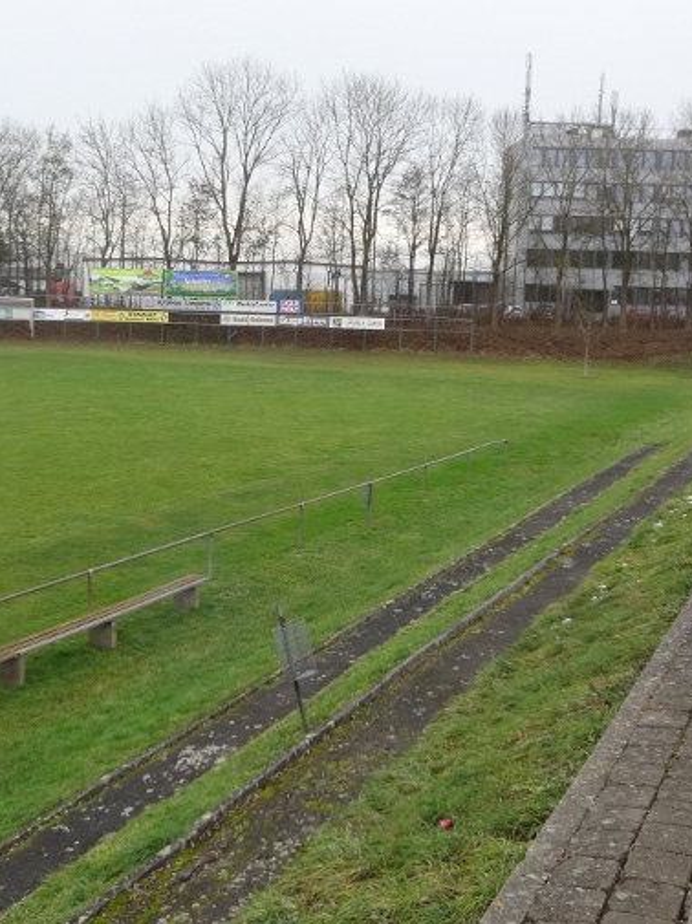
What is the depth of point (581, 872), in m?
4.395
